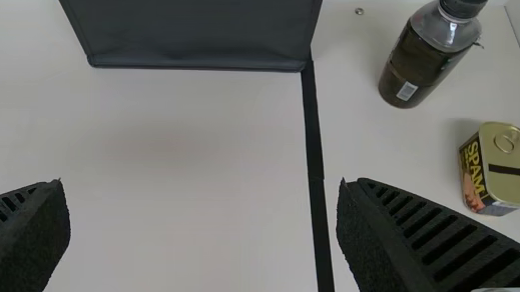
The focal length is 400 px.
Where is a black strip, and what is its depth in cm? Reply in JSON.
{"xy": [320, 216], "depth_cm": 45.4}
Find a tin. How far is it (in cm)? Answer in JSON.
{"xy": [500, 169], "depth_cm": 43.1}
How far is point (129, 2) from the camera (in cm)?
44.4
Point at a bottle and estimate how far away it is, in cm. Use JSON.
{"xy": [431, 45], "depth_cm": 42.1}
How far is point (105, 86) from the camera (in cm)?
52.7
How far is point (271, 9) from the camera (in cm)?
44.9
